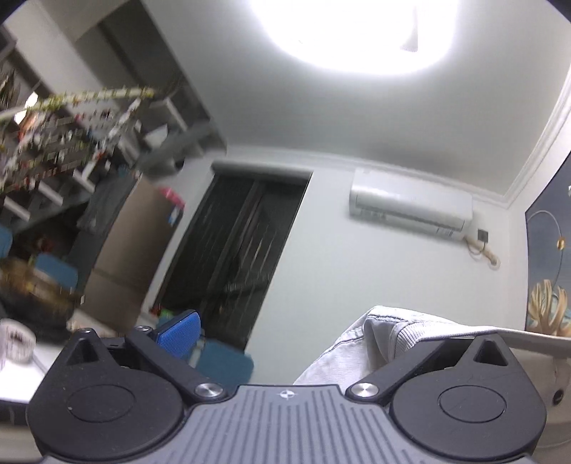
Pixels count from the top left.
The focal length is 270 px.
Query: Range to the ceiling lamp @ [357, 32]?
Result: Approximately 0.91 metres
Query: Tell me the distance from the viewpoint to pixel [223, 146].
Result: Approximately 2.24 metres
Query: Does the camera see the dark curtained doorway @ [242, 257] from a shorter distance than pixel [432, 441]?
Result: No
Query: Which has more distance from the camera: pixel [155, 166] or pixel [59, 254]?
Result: Pixel [155, 166]
